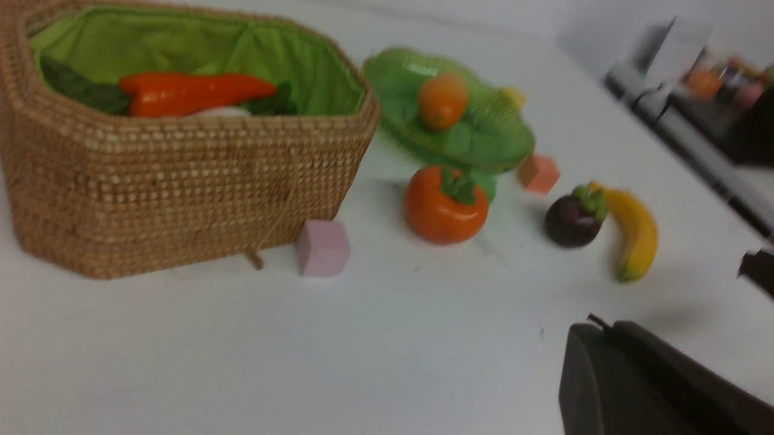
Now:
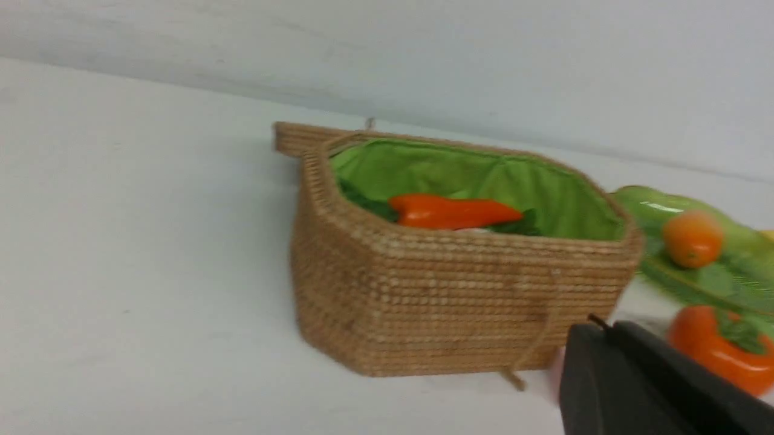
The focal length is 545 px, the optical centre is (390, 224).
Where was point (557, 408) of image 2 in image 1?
[302, 279]
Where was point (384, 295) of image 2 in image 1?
[107, 194]
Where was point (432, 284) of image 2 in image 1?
[160, 177]
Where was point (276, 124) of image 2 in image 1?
out of view
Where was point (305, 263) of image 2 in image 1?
[13, 170]
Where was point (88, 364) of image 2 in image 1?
out of view
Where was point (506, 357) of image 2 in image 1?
[253, 238]
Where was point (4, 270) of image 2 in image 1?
out of view
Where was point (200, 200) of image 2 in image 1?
out of view
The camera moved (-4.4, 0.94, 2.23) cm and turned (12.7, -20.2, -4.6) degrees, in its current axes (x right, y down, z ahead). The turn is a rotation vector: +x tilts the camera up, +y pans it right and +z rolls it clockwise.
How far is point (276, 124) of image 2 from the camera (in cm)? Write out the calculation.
Match in image 1: out of view, so can't triangulate
Depth ≈ 61.3 cm
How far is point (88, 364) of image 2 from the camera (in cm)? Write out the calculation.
Match in image 1: out of view, so can't triangulate
Depth ≈ 34.8 cm
